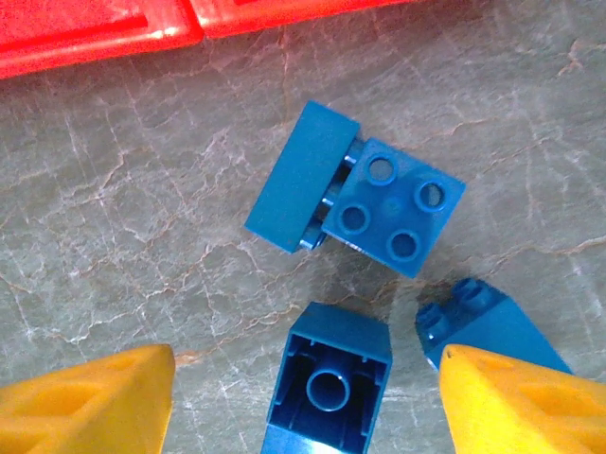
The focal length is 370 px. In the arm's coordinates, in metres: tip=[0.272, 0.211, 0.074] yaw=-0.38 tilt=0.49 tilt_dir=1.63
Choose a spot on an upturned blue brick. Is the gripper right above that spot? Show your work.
Upturned blue brick: at (330, 374)
Where the gripper would land: (327, 330)
Gap right in the picture: about 0.000 m
Gap up in the picture: about -0.016 m
Picture right, in the arm's axes = (cos(yaw), sin(yaw)) = (cos(-0.38), sin(-0.38)) = (0.929, -0.371)
Picture up, in the arm's axes = (-sin(yaw), cos(yaw)) = (0.371, 0.929)
Move = gap right * picture right + gap up * picture up = 0.000 * (0.929, -0.371) + (-0.016) * (0.371, 0.929) = (-0.006, -0.015) m
New position = tip + move = (0.272, 0.211) + (-0.006, -0.015) = (0.266, 0.196) m
Distance to move = sqrt((-0.006)^2 + (-0.015)^2) = 0.016 m
Lined up (within 0.02 m)? 0.016 < 0.02, so yes
